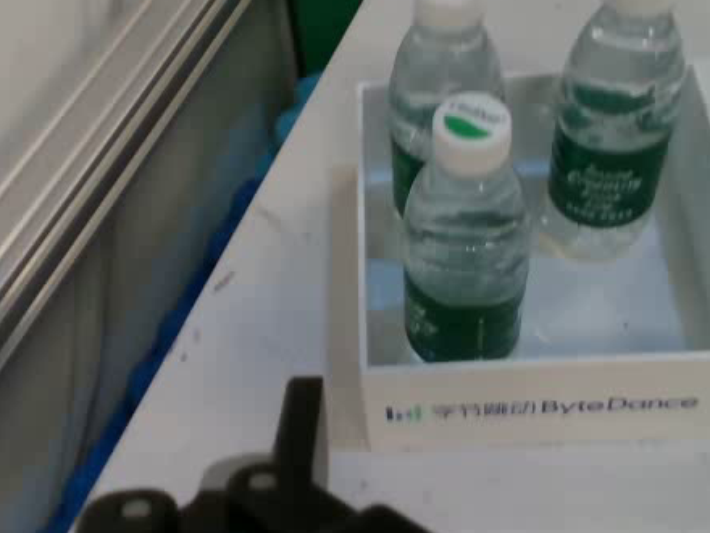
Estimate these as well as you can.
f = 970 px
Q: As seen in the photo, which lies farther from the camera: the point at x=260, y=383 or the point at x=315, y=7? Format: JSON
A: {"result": "point at x=315, y=7"}
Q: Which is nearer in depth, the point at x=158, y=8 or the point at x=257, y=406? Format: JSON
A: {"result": "point at x=257, y=406"}
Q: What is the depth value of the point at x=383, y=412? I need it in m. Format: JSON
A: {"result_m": 0.485}
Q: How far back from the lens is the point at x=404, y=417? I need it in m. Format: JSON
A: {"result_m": 0.488}
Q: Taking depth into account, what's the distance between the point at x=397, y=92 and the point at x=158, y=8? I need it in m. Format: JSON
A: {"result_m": 0.363}
